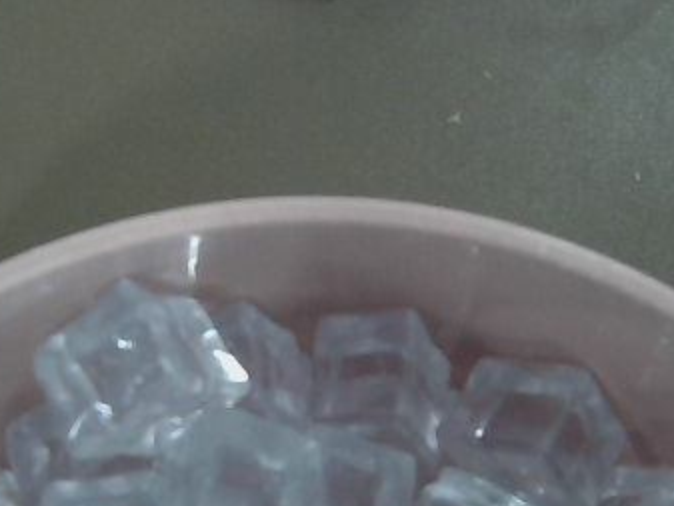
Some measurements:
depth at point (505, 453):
16 centimetres.
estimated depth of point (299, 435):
15 centimetres.
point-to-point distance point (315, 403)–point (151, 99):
10 centimetres.
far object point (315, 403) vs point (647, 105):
Point (647, 105).
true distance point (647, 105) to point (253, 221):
14 centimetres.
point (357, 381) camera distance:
16 centimetres.
